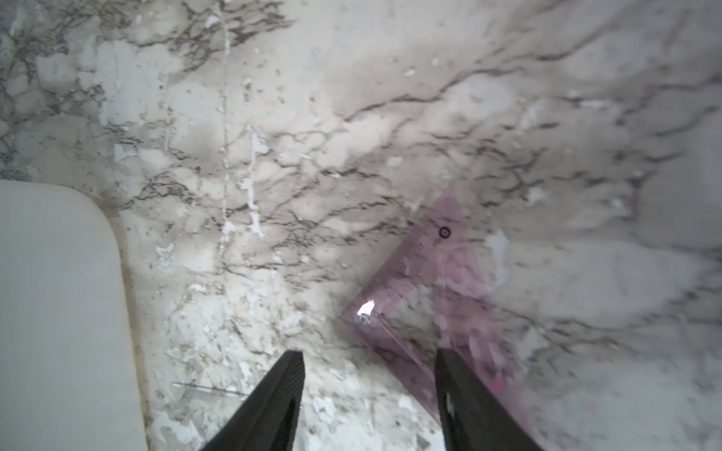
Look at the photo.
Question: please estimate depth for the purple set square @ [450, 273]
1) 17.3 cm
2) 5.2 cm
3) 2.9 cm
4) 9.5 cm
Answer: 4

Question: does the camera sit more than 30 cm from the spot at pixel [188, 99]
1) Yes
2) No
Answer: 2

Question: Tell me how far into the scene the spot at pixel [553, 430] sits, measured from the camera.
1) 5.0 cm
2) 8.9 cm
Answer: 2

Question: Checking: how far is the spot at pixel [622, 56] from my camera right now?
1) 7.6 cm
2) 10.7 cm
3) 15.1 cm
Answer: 1

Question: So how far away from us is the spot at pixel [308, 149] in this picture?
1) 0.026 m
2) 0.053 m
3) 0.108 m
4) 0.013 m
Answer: 3

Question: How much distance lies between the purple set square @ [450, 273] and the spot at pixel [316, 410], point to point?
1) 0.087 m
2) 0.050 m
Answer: 1

